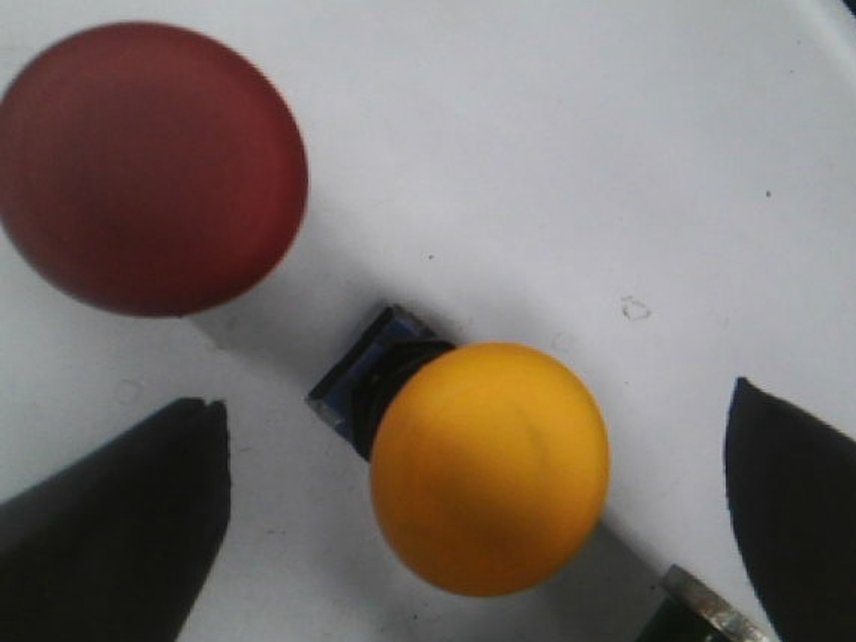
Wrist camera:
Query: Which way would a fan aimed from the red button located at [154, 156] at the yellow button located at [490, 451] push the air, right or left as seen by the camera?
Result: right
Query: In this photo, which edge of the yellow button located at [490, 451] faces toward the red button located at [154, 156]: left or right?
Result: left
